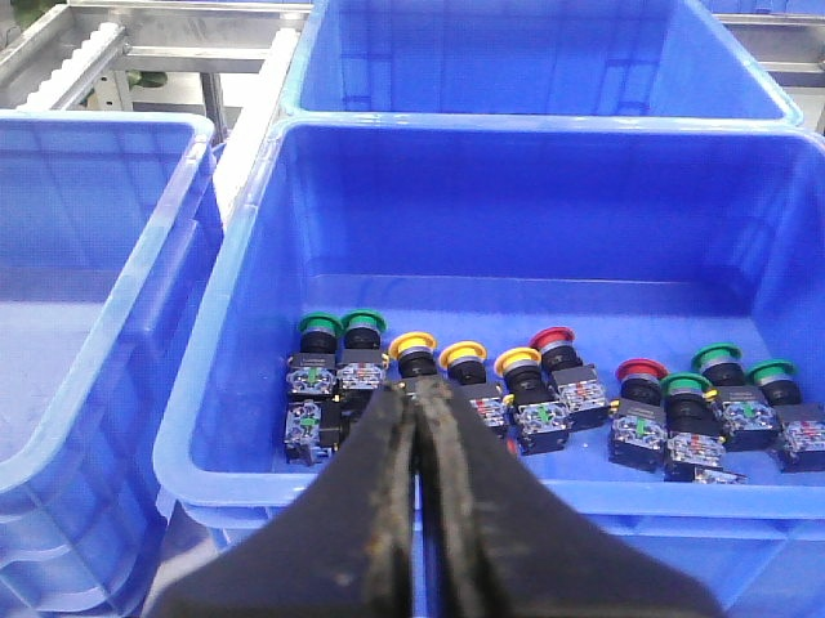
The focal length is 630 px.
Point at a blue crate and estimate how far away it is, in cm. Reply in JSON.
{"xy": [377, 57], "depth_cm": 78.6}
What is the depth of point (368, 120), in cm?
49.8
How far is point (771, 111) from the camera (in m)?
0.536
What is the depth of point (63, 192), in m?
0.533
